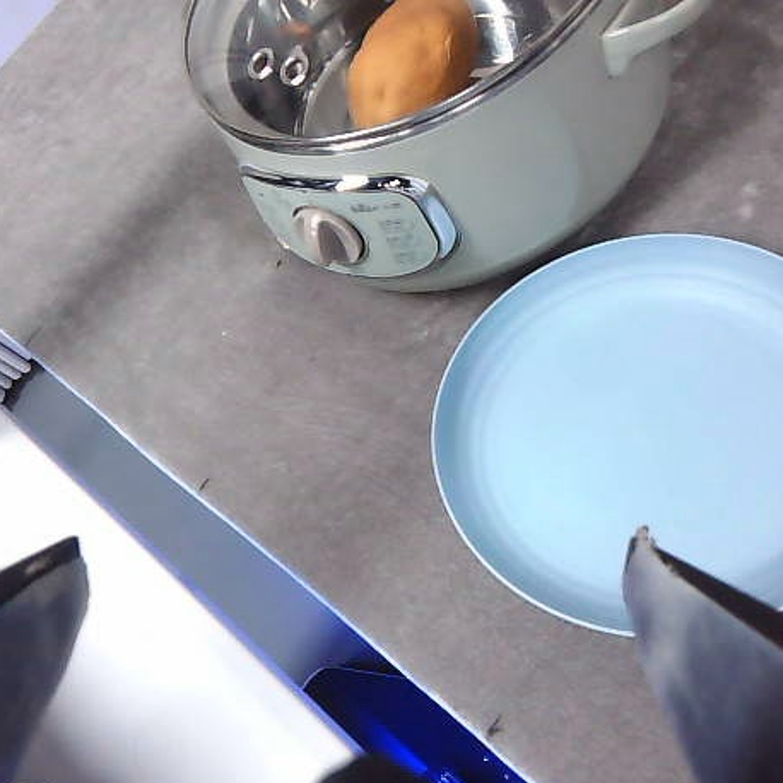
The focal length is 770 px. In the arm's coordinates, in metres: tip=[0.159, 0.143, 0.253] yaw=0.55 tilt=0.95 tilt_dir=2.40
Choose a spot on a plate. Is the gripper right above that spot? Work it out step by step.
Plate: at (669, 411)
Spot straight below the gripper: (550, 741)
Gap right in the picture ≈ 0.074 m
Gap up in the picture ≈ 0.144 m
Picture right, in the arm's axes = (cos(yaw), sin(yaw)) = (cos(0.55), sin(0.55)) = (0.853, 0.523)
Picture up, in the arm's axes = (-sin(yaw), cos(yaw)) = (-0.523, 0.853)
Move = gap right · picture right + gap up · picture up = 0.074 · (0.853, 0.523) + 0.144 · (-0.523, 0.853) = (-0.012, 0.162) m
New position = tip + move = (0.159, 0.143) + (-0.012, 0.162) = (0.147, 0.305) m
Distance to move = √((-0.012)² + 0.162²) = 0.162 m
Lined up (within 0.02 m)? 0.162 ≥ 0.02, so no
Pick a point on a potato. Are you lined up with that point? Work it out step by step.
Potato: at (411, 60)
Spot straight below the gripper: (550, 741)
Gap right in the picture ≈ -0.022 m
Gap up in the picture ≈ 0.318 m
Picture right, in the arm's axes = (cos(yaw), sin(yaw)) = (cos(0.55), sin(0.55)) = (0.853, 0.523)
Picture up, in the arm's axes = (-sin(yaw), cos(yaw)) = (-0.523, 0.853)
Move = gap right · picture right + gap up · picture up = -0.022 · (0.853, 0.523) + 0.318 · (-0.523, 0.853) = (-0.185, 0.260) m
New position = tip + move = (0.159, 0.143) + (-0.185, 0.260) = (-0.026, 0.403) m
Distance to move = √((-0.185)² + 0.260²) = 0.319 m
Lined up (within 0.02 m)? 0.319 ≥ 0.02, so no
